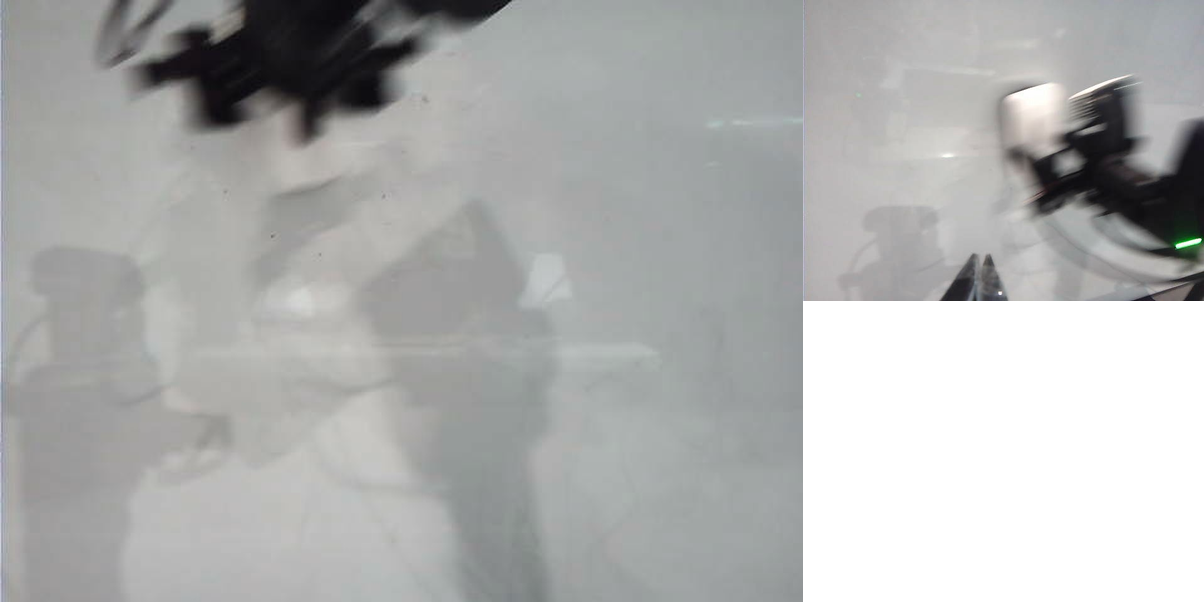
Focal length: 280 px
How big is the sideways gap from the hand to the whiteboard located at (897, 63), and which way? Roughly is fine.
Left 16 centimetres
If the end effector travels 20 centimetres straight along where it's pointed, does it stop short of the whiteboard located at (897, 63)?
Yes
